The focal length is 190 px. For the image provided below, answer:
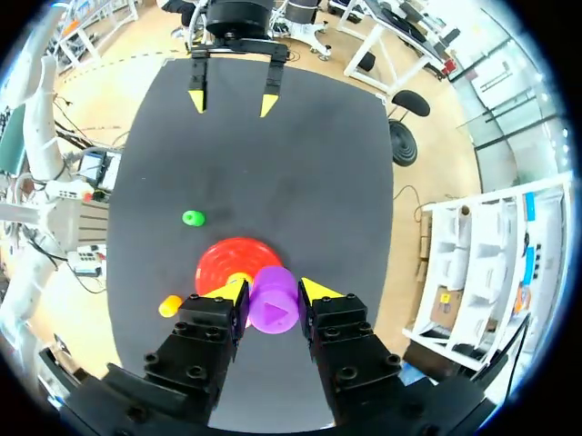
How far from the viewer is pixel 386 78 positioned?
1.41 metres

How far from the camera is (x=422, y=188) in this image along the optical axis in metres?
1.28

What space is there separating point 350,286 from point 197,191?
37.8cm

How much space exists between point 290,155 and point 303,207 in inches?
4.37

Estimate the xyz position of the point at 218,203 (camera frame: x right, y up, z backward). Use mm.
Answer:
(-118, 16, -359)

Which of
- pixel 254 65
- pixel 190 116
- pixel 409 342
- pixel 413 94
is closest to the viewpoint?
pixel 190 116

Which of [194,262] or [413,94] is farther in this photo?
[413,94]

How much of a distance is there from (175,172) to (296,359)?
19.41 inches

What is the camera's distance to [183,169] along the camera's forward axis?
0.35 m

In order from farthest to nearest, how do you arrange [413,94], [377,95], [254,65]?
[413,94] > [377,95] > [254,65]

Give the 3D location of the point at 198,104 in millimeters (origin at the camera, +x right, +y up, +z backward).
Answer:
(-115, 153, -223)

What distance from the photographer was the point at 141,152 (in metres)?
0.34

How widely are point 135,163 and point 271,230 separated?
1.143 feet

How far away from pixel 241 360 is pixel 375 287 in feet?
1.15

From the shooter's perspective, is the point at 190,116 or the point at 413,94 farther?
the point at 413,94

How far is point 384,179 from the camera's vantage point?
41.5 centimetres

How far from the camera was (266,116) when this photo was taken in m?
0.39

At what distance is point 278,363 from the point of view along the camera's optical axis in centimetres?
33.8

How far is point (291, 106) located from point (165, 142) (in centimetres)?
30.0

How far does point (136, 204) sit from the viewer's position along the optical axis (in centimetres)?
33.2

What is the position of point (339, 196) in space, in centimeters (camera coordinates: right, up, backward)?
(12.6, 3.3, -39.4)

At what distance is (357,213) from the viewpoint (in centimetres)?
39.7

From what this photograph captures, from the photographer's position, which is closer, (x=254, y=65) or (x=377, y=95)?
(x=254, y=65)
